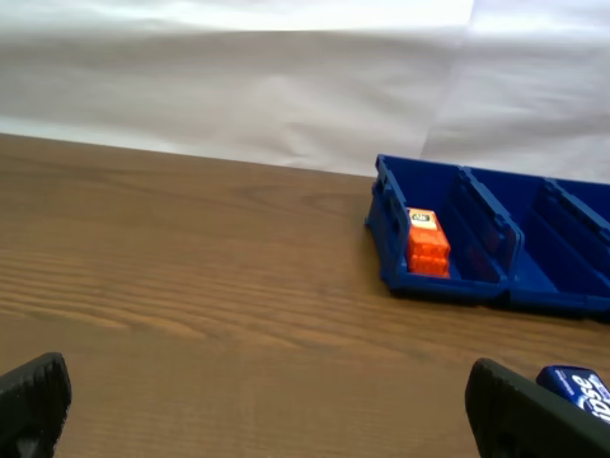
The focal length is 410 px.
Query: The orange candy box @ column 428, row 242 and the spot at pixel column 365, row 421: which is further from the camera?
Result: orange candy box @ column 428, row 242
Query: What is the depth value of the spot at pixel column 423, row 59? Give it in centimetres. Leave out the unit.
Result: 55.0
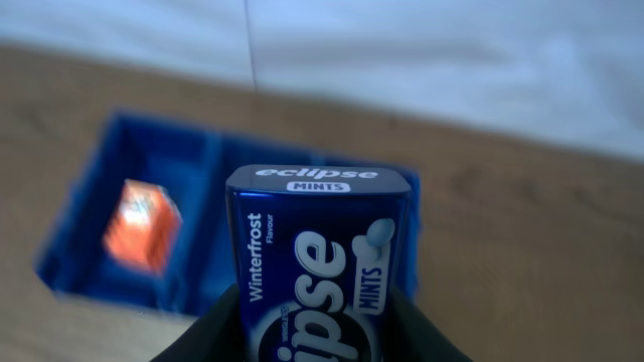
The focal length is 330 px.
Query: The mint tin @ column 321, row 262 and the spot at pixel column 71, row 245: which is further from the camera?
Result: spot at pixel column 71, row 245
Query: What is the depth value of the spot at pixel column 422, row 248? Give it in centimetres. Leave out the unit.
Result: 37.6
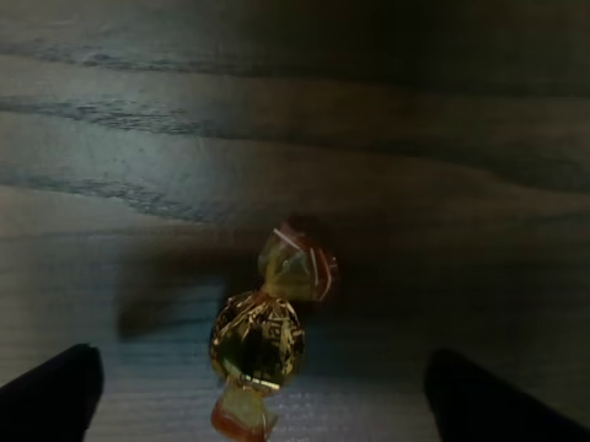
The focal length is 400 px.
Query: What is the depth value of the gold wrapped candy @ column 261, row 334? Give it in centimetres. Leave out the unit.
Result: 9.2
